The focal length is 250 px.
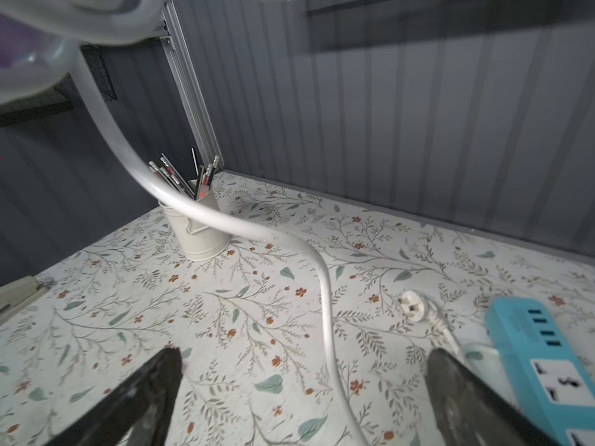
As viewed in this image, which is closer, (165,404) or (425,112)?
(165,404)

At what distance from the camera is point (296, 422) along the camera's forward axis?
0.26 meters

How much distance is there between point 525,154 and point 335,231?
12.13 inches

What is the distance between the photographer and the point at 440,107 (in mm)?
390

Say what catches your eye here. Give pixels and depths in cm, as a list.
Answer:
- blue power strip (553, 356): 22.8 cm
- white plug (410, 306): 31.6 cm

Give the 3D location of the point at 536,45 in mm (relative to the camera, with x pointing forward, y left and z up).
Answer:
(294, -292, 202)

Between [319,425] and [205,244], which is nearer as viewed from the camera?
[319,425]

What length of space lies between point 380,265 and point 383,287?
0.04 m

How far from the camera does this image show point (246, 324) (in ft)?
1.17

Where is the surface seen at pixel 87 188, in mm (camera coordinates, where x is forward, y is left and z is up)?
(619, 502, 76)

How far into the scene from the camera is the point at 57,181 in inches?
22.61

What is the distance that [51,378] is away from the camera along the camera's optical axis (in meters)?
0.34

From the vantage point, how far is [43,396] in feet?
1.07

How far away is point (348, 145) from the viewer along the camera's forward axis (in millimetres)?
531

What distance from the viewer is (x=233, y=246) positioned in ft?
1.62

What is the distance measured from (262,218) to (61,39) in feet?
1.60

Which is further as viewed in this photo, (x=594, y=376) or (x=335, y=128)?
(x=335, y=128)

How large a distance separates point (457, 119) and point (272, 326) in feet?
1.32
